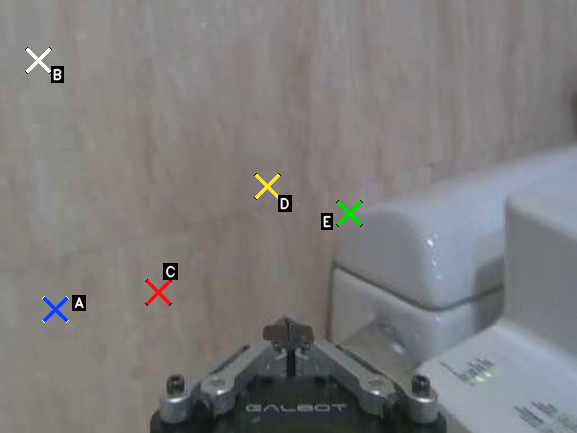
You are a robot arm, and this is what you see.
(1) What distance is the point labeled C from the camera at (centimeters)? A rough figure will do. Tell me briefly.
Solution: About 36 centimetres from the camera.
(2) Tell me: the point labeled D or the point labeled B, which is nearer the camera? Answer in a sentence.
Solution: The point labeled B is in front.
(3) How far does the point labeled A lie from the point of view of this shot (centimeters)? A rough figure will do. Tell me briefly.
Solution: 32 centimetres.
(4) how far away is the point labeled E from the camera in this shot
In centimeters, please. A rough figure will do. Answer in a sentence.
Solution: Its depth is about 47 centimetres.
